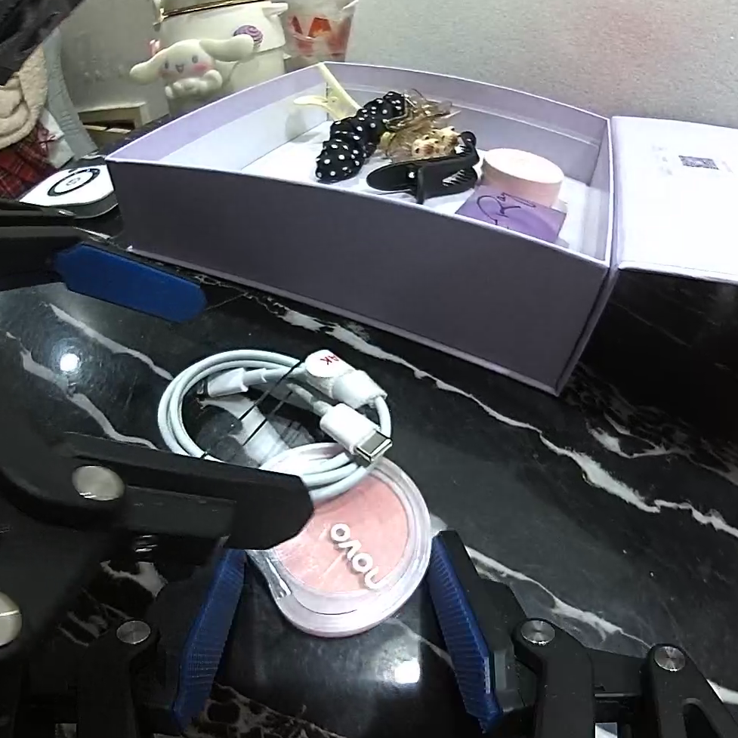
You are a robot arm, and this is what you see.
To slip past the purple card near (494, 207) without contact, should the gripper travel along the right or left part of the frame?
left
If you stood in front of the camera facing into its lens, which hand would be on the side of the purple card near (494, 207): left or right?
left
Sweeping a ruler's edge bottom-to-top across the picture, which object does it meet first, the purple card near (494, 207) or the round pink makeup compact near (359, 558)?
the round pink makeup compact
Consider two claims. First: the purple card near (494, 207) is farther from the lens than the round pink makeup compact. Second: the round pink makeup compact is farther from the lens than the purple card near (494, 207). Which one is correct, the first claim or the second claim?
the first claim
